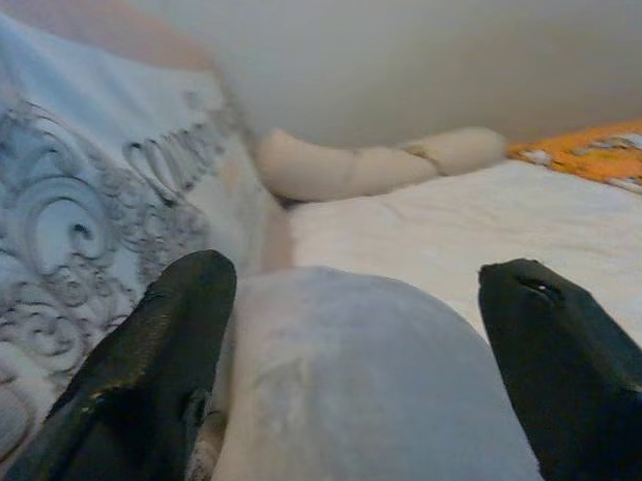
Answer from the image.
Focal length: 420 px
Input: The surface at <442, 272> is it farther from camera than the surface at <339, 433>?
(A) Yes
(B) No
Output: (A) Yes
Input: I want to know how far the pillow located at <350, 408> is from the camera.
(A) 46.6 cm
(B) 21.9 cm
Output: (B) 21.9 cm
Input: Let me know the depth of the surface at <220, 199>.
(A) 38.7 cm
(B) 54.3 cm
Output: (B) 54.3 cm
Input: Let me know the depth of the surface at <125, 180>.
(A) 3.6 cm
(B) 7.2 cm
(C) 28.3 cm
(D) 14.2 cm
Output: (C) 28.3 cm
